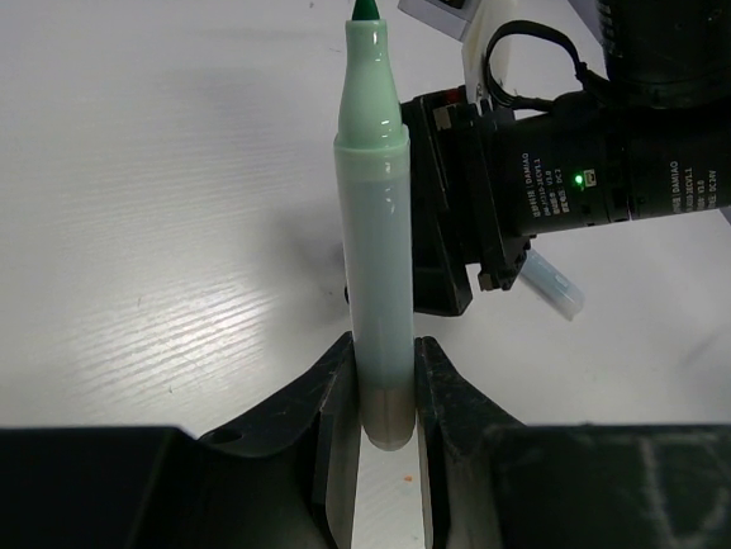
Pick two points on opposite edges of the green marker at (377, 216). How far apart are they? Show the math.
Real span ≈ 1.3 cm
Edges: (342, 219), (409, 215)
Span in the image = √((409 - 342)² + (219 - 215)²) = 67 px
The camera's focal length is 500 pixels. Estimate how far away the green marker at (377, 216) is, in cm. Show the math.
Distance from the camera = focal length × real span / span in the image = 500 × 1.3 / 67 = 9.7 cm
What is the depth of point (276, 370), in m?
0.266
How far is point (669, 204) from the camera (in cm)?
20.8
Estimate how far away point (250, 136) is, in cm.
32.5
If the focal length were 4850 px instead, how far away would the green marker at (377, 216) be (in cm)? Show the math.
Distance from the camera = focal length × real span / span in the image = 4850 × 1.3 / 67 = 94.1 cm
